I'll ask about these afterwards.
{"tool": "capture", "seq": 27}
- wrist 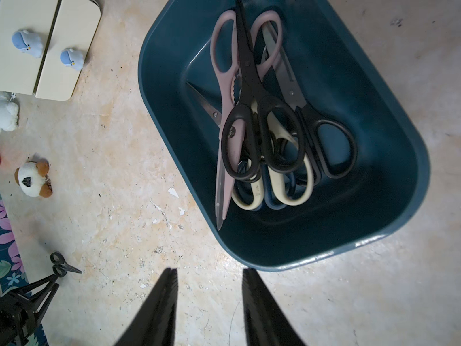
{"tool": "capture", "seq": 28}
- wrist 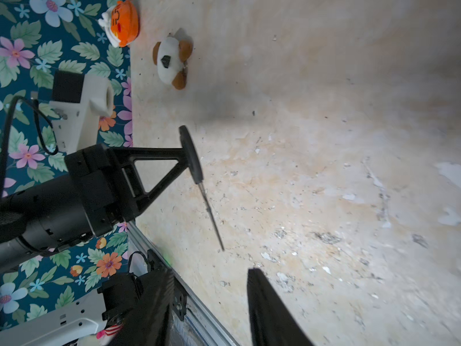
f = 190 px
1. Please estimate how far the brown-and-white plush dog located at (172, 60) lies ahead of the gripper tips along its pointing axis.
0.317 metres.
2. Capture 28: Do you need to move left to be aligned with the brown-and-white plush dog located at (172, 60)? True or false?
True.
